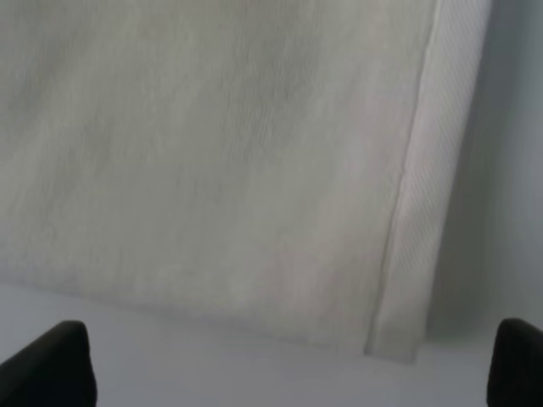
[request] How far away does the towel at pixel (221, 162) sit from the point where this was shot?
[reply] Around 0.206 m
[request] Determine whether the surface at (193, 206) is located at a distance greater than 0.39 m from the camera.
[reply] No
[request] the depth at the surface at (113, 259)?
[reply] Around 0.216 m
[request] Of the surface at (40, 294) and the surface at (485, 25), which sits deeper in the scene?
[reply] The surface at (40, 294)
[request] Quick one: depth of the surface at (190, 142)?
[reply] Around 0.206 m
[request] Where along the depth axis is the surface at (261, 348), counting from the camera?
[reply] Around 0.217 m
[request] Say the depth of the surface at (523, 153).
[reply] Around 0.198 m
